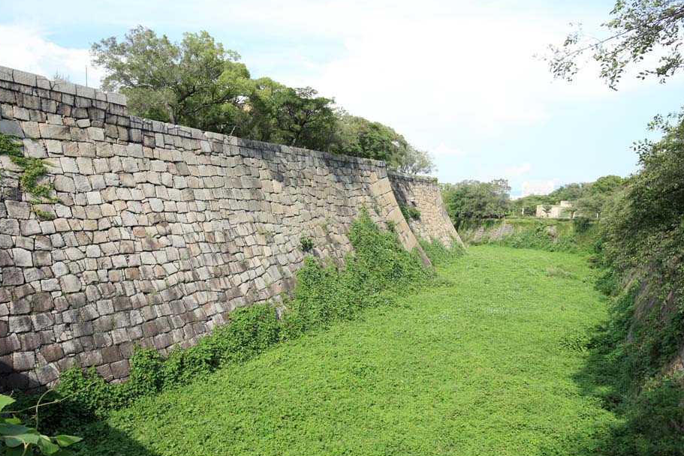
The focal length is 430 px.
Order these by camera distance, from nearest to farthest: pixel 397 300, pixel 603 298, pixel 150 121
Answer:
pixel 150 121, pixel 397 300, pixel 603 298

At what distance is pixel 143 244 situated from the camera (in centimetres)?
665

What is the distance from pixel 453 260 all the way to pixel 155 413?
17287 mm

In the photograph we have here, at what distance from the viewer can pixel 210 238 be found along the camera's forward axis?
7.85 meters

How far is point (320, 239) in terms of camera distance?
1097 cm

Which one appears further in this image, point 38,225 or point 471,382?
point 471,382

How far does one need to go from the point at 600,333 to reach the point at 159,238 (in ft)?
30.8

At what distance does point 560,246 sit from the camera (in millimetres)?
29653

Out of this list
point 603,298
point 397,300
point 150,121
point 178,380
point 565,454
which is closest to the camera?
point 565,454

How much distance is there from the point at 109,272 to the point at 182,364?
1684 millimetres

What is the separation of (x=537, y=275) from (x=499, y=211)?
2058 cm

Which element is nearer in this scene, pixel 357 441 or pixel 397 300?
pixel 357 441

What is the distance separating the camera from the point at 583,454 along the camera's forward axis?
4.97 m

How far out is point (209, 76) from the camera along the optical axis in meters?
16.0

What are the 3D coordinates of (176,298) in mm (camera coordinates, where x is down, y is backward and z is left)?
(1110, -6777, 2595)

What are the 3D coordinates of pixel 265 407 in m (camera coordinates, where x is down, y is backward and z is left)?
(2.38, -5.72, 1.01)

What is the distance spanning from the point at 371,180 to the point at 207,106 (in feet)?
21.3

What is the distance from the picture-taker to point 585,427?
5617 millimetres

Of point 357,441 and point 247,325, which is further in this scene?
point 247,325

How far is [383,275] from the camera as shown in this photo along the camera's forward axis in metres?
12.4

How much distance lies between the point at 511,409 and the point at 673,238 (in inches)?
133

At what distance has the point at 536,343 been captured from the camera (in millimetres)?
8818

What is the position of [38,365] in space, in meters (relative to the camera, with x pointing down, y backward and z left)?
(1.58, -4.99, 3.48)
